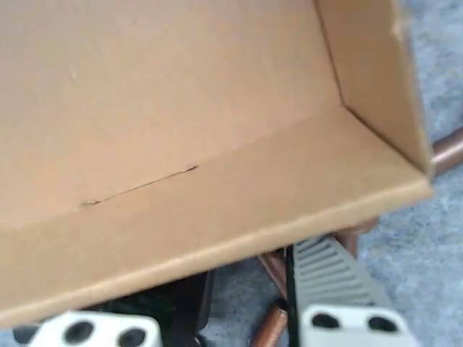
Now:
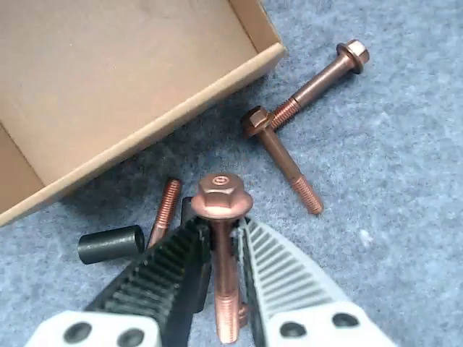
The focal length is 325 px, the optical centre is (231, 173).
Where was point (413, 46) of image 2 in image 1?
out of view
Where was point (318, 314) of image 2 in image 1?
on the gripper
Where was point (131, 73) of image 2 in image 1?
[52, 68]
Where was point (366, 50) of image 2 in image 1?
out of view
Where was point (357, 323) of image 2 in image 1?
on the gripper
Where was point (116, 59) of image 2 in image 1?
[21, 37]
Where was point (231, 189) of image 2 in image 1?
moved
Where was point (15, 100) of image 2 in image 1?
out of view
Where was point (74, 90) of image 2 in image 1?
out of view
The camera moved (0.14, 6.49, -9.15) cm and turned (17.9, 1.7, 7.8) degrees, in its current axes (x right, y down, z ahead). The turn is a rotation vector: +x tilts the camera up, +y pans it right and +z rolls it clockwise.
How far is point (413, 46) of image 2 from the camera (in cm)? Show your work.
In image 1: out of view, so can't triangulate
Estimated depth ≈ 19.1 cm
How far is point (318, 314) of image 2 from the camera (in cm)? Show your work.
In image 1: it moves with the camera, so can't triangulate
Estimated depth ≈ 7.3 cm
